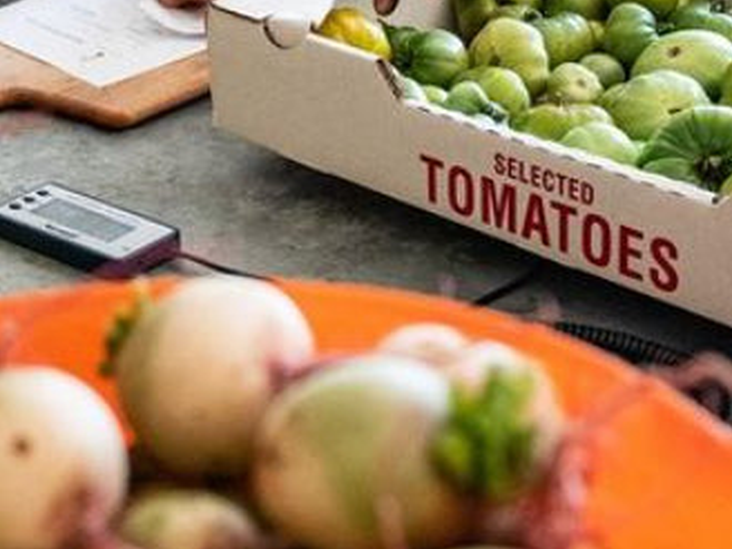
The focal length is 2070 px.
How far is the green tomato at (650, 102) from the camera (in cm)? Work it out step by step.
Opposite edges: (619, 127), (690, 78)
True span ~ 6.6 cm
Span in the image = sqrt((690 - 619)**2 + (127 - 78)**2) = 86 px
Depth = focal length * true span / span in the image = 2070 * 6.6 / 86 = 158.9 cm
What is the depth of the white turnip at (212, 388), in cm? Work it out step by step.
Opposite edges: (110, 364), (313, 363)
True span ~ 8.2 cm
Span in the image = sqrt((313 - 110)**2 + (364 - 363)**2) = 203 px
Depth = focal length * true span / span in the image = 2070 * 8.2 / 203 = 83.6 cm
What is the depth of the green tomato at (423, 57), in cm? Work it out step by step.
Opposite edges: (390, 59), (468, 59)
True span ~ 6.4 cm
Span in the image = 468 - 390 = 78 px
Depth = focal length * true span / span in the image = 2070 * 6.4 / 78 = 169.8 cm
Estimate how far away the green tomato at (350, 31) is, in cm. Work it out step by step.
Opposite edges: (322, 20), (391, 50)
True span ~ 6.0 cm
Span in the image = sqrt((391 - 322)**2 + (50 - 20)**2) = 75 px
Depth = focal length * true span / span in the image = 2070 * 6.0 / 75 = 165.6 cm
